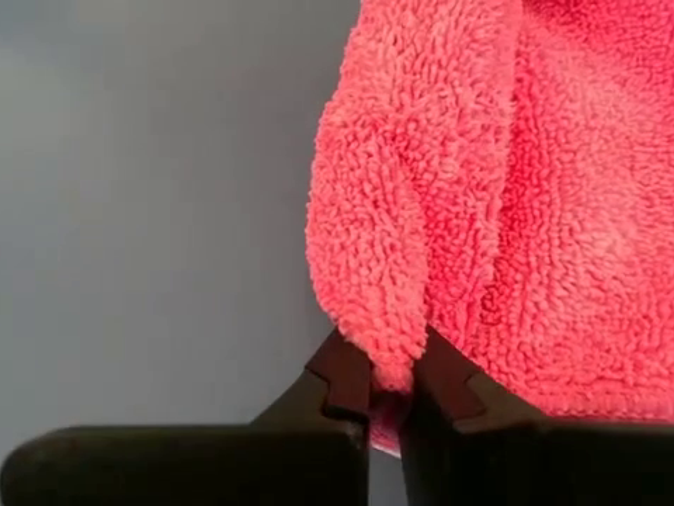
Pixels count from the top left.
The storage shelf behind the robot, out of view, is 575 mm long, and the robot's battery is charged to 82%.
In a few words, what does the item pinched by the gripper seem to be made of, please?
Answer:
Soft terry fabric
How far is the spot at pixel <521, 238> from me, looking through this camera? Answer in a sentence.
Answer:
I'd estimate 13.2cm.
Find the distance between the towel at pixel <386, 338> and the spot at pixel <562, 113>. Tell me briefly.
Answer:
About 10.7cm, straight-line.
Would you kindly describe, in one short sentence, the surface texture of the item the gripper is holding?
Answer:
It has a fluffy, nubby texture covered in small loops.
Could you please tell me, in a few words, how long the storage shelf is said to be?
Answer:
575 mm
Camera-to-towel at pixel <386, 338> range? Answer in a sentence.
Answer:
It's about 8.4cm away.
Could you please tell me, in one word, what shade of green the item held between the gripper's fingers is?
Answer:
Pink
